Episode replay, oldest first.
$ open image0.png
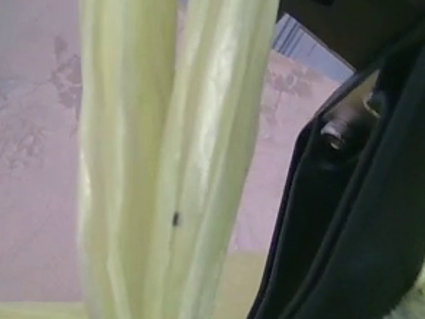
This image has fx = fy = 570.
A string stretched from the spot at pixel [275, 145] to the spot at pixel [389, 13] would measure 46.1 cm.
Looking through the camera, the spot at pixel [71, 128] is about 48.4 cm away.
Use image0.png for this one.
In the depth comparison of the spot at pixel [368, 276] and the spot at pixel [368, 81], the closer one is the spot at pixel [368, 276].
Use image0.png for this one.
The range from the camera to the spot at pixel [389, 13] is 10.9 cm.
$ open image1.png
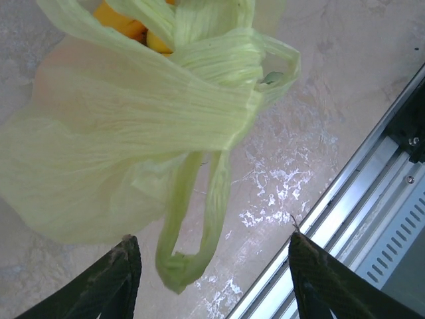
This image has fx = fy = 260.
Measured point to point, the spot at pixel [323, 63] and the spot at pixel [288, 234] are 23.2 cm apart.
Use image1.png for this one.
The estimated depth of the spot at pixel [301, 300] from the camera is 9.0 cm.
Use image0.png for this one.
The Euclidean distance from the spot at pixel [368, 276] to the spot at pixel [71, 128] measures 42.6 cm.
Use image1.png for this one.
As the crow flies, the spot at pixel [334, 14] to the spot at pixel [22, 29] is 40.4 cm.
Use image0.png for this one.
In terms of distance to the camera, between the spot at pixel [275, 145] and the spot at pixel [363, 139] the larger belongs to the spot at pixel [275, 145].
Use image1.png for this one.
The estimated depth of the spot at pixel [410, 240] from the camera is 33.4 cm.
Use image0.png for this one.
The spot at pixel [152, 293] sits 8.0 cm from the camera.
